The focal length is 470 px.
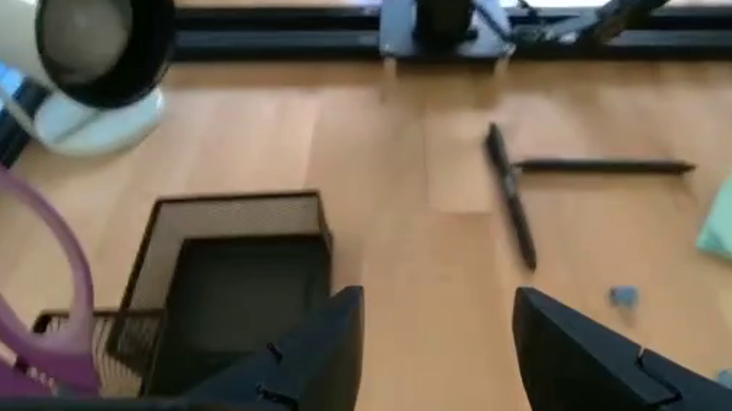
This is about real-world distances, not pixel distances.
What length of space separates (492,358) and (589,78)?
0.970 ft

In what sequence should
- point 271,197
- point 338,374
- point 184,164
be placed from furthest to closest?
point 184,164 → point 271,197 → point 338,374

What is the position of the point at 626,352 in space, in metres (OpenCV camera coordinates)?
(0.040, 0.023, 0.068)

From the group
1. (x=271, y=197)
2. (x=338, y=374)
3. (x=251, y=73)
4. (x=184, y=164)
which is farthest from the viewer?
(x=251, y=73)

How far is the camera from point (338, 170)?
37.5 cm

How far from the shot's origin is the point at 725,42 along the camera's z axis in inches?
16.84

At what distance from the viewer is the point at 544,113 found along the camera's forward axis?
404 millimetres

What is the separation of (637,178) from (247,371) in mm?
370

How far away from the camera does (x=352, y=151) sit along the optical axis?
38.8 centimetres

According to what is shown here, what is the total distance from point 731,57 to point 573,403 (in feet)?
1.690

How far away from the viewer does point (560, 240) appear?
321 mm

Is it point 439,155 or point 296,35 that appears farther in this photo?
point 296,35

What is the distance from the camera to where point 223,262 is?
1.034ft

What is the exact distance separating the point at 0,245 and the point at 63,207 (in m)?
0.045

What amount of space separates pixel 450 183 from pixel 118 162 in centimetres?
26.6

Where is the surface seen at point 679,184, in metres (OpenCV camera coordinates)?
(0.243, -0.016, 0.347)

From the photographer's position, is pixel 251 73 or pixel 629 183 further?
pixel 251 73

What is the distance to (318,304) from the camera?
294mm

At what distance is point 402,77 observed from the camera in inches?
17.52

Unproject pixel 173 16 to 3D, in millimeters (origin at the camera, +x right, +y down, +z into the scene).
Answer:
(-147, -145, 376)

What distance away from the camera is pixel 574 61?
1.473 feet

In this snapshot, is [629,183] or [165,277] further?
[629,183]

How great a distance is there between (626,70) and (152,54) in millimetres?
420
